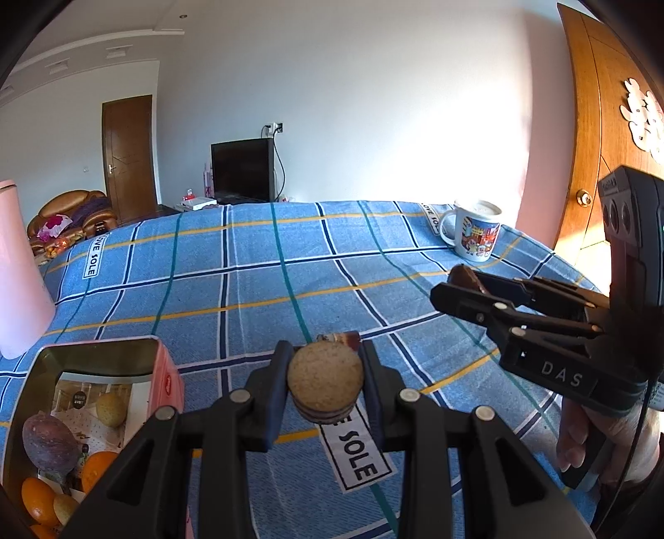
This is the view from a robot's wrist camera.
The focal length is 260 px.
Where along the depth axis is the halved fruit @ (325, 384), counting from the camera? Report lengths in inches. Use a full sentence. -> The halved fruit @ (325, 384) is at a depth of 3.8 inches.
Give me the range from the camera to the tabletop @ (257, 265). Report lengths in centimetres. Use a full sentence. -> The z-distance from the camera to the tabletop @ (257, 265) is 33.3 centimetres.
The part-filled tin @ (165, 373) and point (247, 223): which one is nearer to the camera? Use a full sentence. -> The nearer to the camera, of the part-filled tin @ (165, 373) and point (247, 223), is the part-filled tin @ (165, 373).
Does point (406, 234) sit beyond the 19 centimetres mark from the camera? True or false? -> true
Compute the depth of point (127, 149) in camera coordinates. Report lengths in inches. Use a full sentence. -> The distance between the lens and point (127, 149) is 103.2 inches.
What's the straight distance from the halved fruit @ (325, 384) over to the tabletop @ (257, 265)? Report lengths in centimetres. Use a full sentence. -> The segment joining the halved fruit @ (325, 384) and the tabletop @ (257, 265) has a length of 26.1 centimetres.
